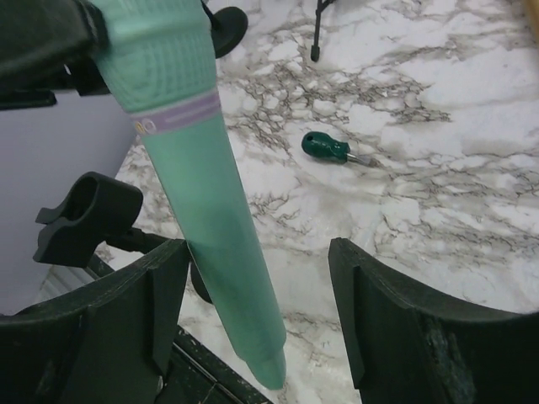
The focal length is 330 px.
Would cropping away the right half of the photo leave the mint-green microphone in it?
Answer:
yes
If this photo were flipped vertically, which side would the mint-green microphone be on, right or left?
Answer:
left
